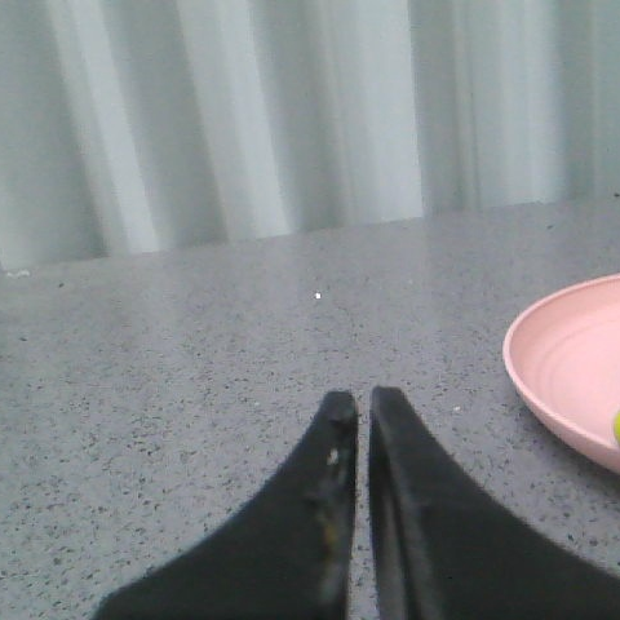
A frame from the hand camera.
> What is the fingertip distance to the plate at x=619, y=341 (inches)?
11.2 inches
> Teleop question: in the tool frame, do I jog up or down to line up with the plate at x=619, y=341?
down
